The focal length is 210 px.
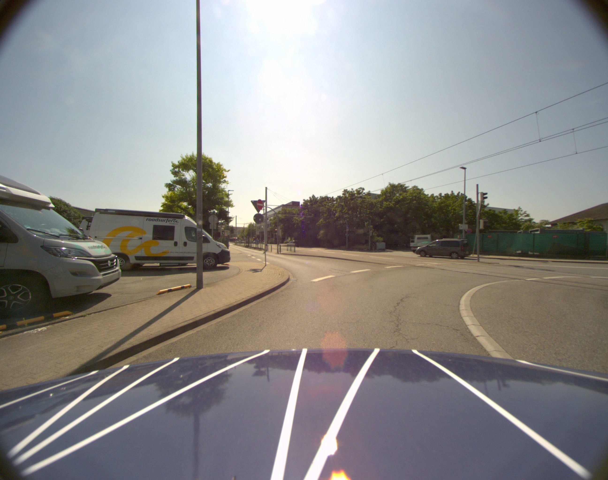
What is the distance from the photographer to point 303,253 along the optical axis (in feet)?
85.3

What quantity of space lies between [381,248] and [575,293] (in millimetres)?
28029

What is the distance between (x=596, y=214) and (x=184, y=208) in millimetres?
59582

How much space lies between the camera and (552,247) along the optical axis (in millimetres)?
18273

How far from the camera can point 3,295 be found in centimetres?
347

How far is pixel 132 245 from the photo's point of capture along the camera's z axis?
8923mm

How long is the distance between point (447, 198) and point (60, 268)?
150 feet

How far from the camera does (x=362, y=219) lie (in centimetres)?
3686

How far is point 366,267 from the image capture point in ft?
44.7

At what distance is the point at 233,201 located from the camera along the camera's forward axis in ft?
113

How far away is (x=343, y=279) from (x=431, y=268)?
728 centimetres

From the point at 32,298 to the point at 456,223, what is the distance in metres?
47.8

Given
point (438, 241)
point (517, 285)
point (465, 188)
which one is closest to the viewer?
point (517, 285)

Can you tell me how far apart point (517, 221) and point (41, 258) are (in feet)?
245

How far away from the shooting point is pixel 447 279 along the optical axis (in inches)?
364

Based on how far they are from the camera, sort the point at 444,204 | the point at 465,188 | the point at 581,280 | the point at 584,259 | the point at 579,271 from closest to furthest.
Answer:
1. the point at 581,280
2. the point at 579,271
3. the point at 584,259
4. the point at 465,188
5. the point at 444,204

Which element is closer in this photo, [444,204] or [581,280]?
[581,280]

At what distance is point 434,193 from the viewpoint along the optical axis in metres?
40.5

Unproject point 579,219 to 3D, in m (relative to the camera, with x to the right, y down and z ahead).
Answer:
(40.63, -3.41, 31.69)

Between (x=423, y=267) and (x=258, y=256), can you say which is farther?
(x=258, y=256)

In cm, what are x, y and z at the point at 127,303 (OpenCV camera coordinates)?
(-424, 144, 508)

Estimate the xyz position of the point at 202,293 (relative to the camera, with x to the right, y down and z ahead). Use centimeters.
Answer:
(-295, 146, 614)

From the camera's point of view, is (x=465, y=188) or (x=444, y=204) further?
(x=444, y=204)
